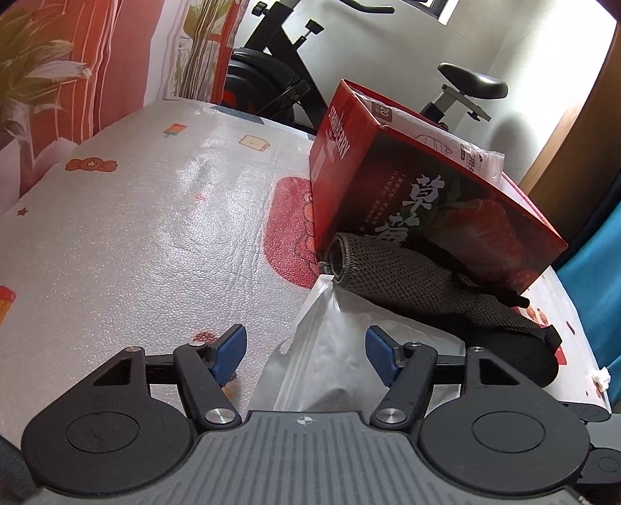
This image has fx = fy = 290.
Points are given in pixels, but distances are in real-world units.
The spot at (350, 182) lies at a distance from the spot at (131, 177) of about 8 inches.
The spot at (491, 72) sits 32 inches from the camera.
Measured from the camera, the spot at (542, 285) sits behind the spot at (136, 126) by 6 inches.
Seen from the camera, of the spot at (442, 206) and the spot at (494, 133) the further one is the spot at (494, 133).
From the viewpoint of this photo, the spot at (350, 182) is 8 inches away.
